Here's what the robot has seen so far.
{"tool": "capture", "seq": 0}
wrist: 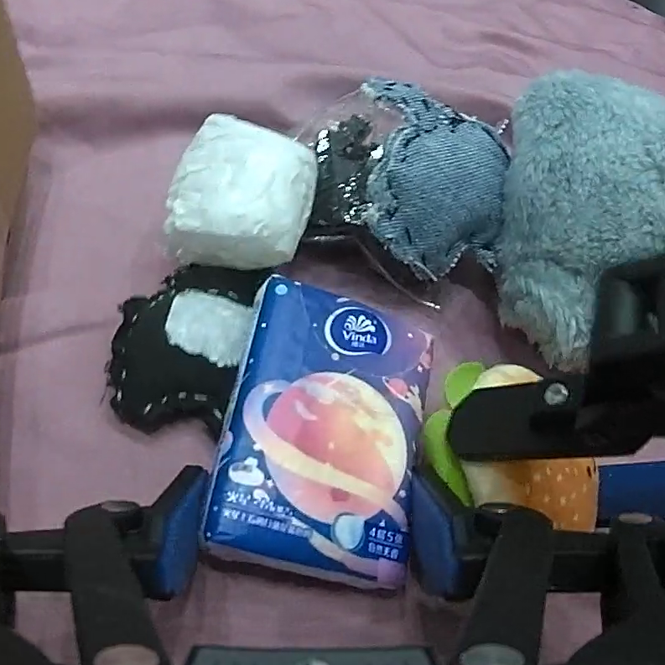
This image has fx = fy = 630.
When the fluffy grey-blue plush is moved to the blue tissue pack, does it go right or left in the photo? Left
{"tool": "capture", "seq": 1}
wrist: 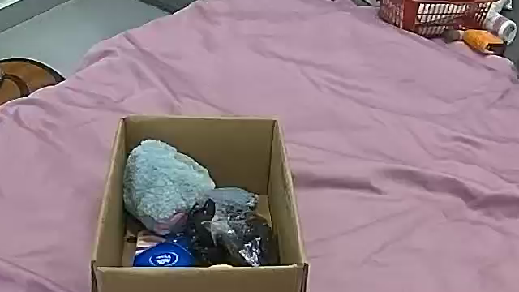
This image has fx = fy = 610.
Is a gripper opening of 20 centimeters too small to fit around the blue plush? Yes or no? No
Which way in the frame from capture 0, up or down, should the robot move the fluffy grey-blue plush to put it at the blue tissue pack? Down
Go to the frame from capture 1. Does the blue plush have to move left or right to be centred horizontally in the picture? Right
